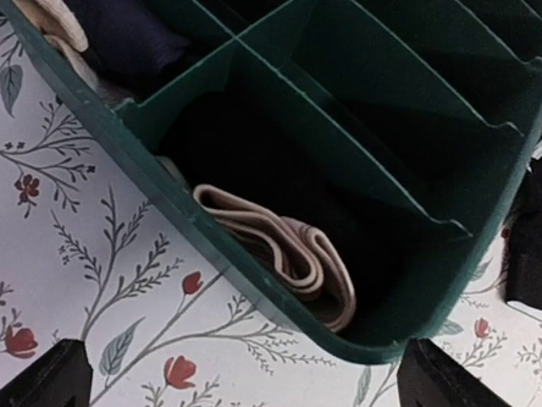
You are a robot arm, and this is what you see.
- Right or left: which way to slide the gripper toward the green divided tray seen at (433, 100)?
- Right.
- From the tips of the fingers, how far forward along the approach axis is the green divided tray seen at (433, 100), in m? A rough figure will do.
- 0.11 meters.
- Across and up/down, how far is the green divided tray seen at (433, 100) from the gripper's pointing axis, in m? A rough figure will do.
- 0.09 meters right, 0.03 meters up.
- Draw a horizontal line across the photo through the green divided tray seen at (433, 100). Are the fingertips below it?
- Yes.
